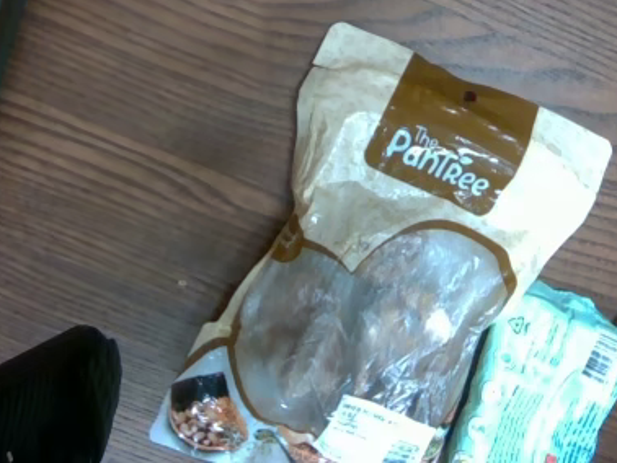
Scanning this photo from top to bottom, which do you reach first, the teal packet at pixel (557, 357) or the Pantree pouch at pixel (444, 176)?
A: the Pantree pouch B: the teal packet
A
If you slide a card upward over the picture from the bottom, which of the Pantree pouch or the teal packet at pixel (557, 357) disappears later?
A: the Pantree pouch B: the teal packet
A
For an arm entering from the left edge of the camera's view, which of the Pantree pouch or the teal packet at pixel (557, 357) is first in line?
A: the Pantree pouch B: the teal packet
A
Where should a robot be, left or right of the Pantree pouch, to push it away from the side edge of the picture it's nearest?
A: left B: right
B
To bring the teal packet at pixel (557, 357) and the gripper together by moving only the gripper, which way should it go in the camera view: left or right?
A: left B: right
B
